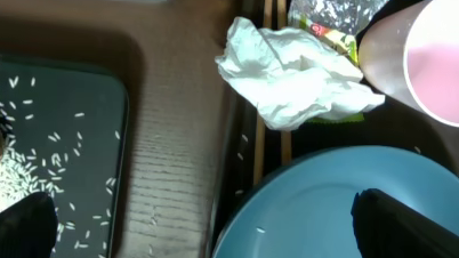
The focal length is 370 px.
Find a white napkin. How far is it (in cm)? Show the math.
Position in the image: (290, 74)
Edge pixels: (235, 20), (334, 119)
Size in the image = √((334 − 235)² + (119 − 20)²) = 140 px
Actual size ≈ 9.8 cm
Distance from the camera = focal length × actual size ÷ size in the image = 370 × 9.8 ÷ 140 = 25.9 cm
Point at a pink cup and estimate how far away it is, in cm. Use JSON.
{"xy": [450, 55], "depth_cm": 24.3}
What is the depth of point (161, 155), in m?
0.283
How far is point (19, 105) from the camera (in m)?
0.274
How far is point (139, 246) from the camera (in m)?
0.287
